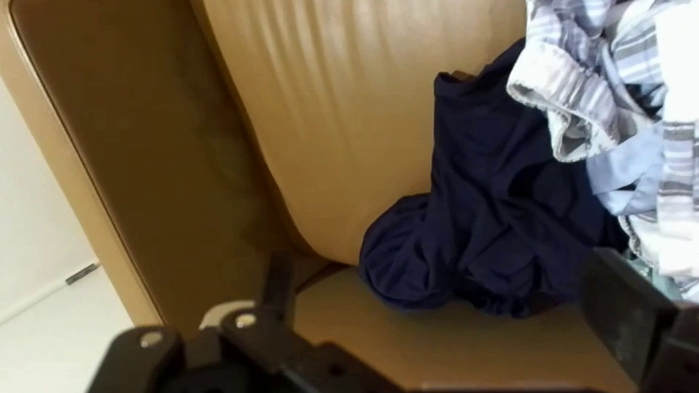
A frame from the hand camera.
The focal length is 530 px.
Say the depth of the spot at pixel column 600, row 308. The z-distance from the camera to the spot at pixel column 600, row 308 is 15.0 centimeters.
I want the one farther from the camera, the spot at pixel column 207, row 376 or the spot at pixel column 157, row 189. Of the spot at pixel column 207, row 376 and the spot at pixel column 157, row 189, the one sitting further away is the spot at pixel column 157, row 189.
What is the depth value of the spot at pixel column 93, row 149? The spot at pixel column 93, row 149 appears at a camera distance of 65.1 centimeters.
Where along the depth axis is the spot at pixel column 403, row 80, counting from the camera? The camera depth at the spot at pixel column 403, row 80 is 57.4 centimeters.
